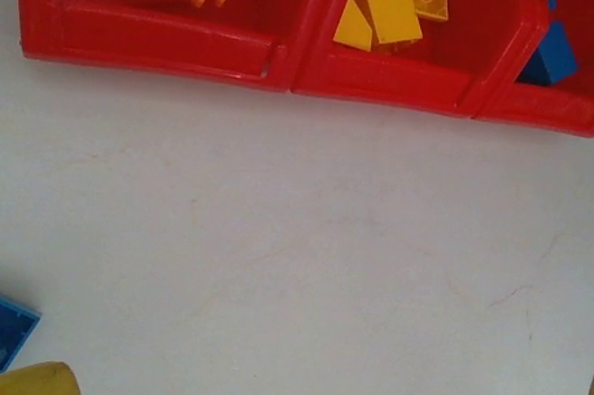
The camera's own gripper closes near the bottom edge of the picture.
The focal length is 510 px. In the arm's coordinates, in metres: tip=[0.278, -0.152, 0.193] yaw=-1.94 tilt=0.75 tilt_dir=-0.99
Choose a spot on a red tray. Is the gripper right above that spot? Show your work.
Red tray: at (156, 26)
Going straight down, the gripper lands at: (161, 316)
Error right in the picture ≈ -0.014 m
Error up in the picture ≈ 0.125 m
Picture right, in the arm's axes = (cos(yaw), sin(yaw)) = (cos(-1.94), sin(-1.94)) = (-0.361, -0.933)
Picture up, in the arm's axes = (-sin(yaw), cos(yaw)) = (0.933, -0.361)
Move = error right * picture right + error up * picture up = -0.014 * (-0.361, -0.933) + 0.125 * (0.933, -0.361) = (0.122, -0.032) m
New position = tip + move = (0.278, -0.152) + (0.122, -0.032) = (0.400, -0.184) m
Distance to move = sqrt(0.122^2 + (-0.032)^2) = 0.126 m
Lined up (within 0.02 m)? 0.126 >= 0.02, so no
